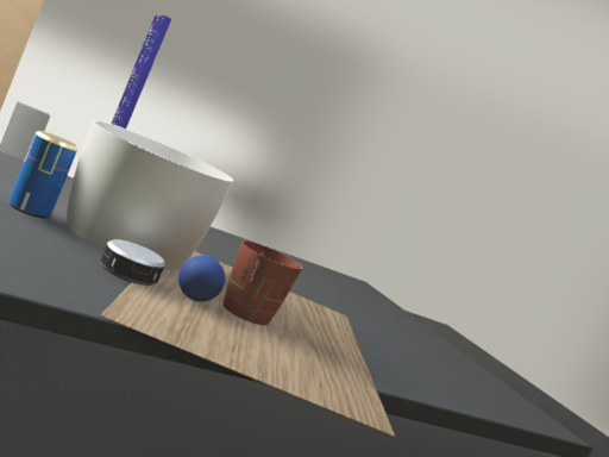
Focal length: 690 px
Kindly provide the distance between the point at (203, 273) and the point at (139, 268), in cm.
9

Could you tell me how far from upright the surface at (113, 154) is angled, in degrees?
1

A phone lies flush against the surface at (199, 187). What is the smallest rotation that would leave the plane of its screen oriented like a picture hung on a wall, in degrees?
1

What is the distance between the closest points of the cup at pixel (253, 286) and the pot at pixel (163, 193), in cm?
8

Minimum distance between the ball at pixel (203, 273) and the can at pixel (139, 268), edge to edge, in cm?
2

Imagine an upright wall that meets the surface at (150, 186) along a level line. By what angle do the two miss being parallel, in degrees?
3

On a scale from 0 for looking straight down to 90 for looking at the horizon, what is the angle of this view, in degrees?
84

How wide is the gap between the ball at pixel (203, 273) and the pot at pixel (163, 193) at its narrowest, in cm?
7

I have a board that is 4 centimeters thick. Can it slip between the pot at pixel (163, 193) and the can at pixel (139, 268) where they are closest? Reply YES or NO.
NO

